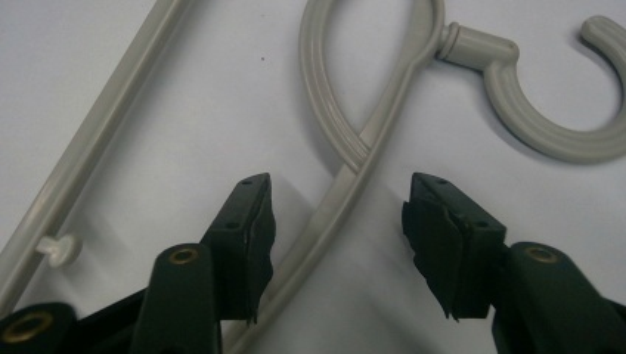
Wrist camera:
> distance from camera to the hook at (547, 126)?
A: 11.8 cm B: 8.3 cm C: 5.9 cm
A
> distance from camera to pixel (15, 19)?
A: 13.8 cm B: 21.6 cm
A
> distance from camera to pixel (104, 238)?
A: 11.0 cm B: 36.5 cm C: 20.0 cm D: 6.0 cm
A
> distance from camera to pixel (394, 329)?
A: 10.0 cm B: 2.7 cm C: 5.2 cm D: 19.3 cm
A
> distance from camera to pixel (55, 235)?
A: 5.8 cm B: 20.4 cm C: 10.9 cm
C
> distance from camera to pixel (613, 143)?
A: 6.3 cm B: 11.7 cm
B
